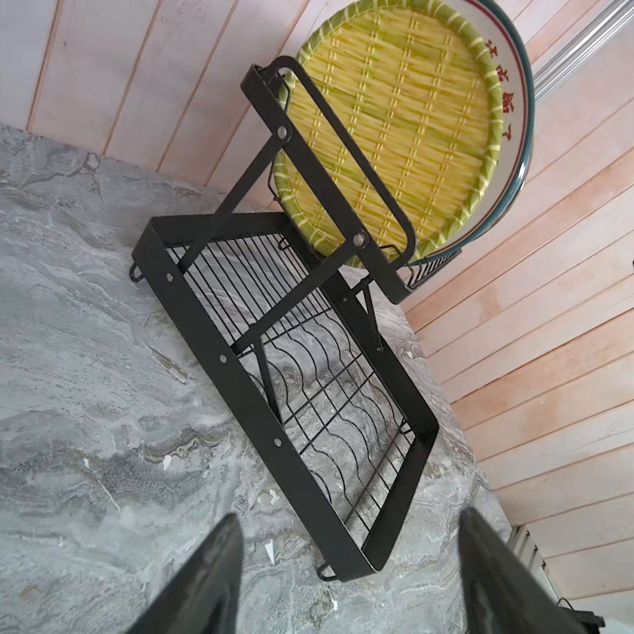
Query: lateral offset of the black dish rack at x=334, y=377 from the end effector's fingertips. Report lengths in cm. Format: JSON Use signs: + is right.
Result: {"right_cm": -1.8}
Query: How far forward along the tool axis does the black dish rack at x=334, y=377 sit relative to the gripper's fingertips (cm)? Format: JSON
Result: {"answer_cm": 37.3}
